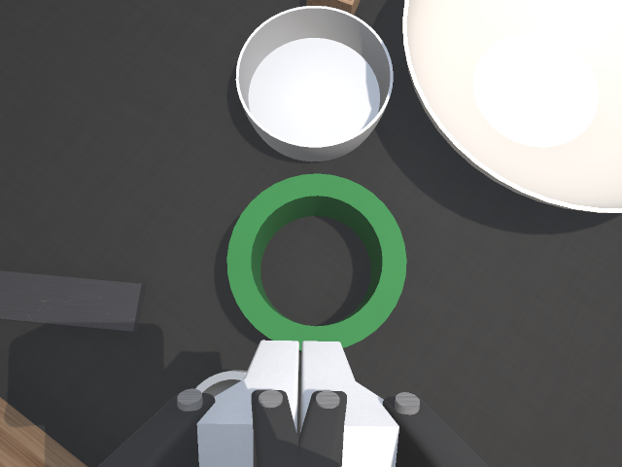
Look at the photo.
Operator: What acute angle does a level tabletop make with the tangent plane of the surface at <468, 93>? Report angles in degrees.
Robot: 32°.
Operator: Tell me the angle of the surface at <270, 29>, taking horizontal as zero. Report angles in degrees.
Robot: 87°.
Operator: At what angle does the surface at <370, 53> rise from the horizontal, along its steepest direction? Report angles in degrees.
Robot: 84°.
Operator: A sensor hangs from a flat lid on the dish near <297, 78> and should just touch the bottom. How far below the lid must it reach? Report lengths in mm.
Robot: 28 millimeters.
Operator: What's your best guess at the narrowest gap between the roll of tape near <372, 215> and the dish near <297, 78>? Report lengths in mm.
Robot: 23 millimeters.
